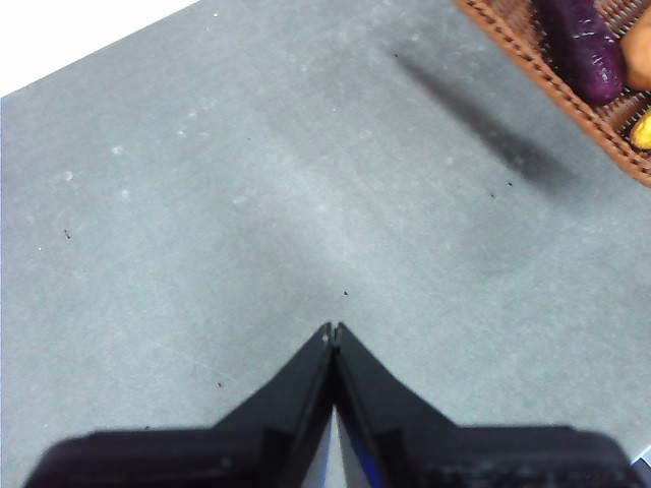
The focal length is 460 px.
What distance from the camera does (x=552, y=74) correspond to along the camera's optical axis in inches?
14.30

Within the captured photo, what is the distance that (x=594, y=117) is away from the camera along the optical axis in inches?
14.02

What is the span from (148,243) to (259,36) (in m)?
0.348

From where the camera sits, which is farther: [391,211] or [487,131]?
[487,131]

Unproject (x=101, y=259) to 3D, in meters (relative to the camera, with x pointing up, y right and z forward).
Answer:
(-0.016, -0.257, 0.515)

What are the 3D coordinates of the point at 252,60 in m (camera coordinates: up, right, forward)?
(0.257, -0.112, 0.643)

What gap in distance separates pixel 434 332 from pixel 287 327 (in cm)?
14.2

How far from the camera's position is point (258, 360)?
44.3 cm

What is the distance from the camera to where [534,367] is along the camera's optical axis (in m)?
0.413

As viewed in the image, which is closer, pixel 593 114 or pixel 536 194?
pixel 593 114

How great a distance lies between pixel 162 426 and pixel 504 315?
33.2 centimetres

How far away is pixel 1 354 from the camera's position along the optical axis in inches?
18.60

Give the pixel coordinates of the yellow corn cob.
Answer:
(643, 131)

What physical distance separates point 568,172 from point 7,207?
653 mm

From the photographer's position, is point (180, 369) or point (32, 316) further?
point (32, 316)

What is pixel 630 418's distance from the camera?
38.7 cm

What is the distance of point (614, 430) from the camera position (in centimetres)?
38.4

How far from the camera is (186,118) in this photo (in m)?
0.604
